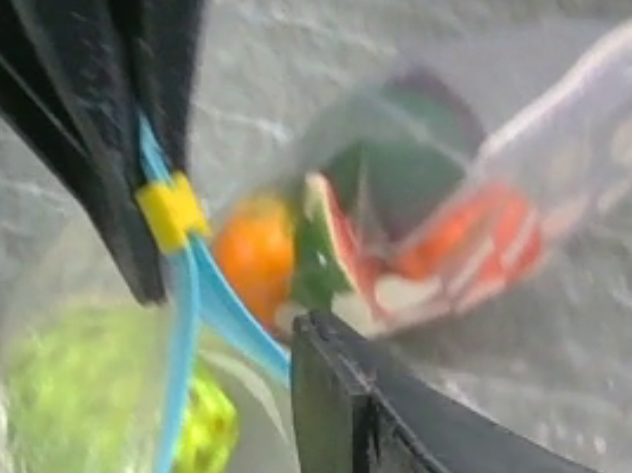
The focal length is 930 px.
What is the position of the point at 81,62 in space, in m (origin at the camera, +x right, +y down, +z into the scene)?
(-0.046, -0.034, 0.176)

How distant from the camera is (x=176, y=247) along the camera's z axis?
7.73 inches

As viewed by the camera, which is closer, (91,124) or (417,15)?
(91,124)

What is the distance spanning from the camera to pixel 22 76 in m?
0.21

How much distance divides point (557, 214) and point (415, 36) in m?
0.27

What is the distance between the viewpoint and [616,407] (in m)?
0.54

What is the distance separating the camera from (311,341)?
13.4 centimetres

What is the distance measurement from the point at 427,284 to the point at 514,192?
0.05 m

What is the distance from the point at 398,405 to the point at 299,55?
0.56 metres

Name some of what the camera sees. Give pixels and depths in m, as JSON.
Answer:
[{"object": "orange fruit", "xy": [256, 256], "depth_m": 0.452}]

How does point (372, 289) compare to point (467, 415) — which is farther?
point (372, 289)

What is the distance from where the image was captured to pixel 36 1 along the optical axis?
0.537ft

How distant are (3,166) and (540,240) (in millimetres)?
302

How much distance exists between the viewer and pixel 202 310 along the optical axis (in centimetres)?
20.3

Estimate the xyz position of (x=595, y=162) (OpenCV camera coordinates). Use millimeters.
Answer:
(124, -34, 444)

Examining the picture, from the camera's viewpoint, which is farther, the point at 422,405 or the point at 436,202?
the point at 436,202

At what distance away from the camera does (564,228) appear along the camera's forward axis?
47.2 centimetres

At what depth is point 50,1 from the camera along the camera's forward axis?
16.5 centimetres
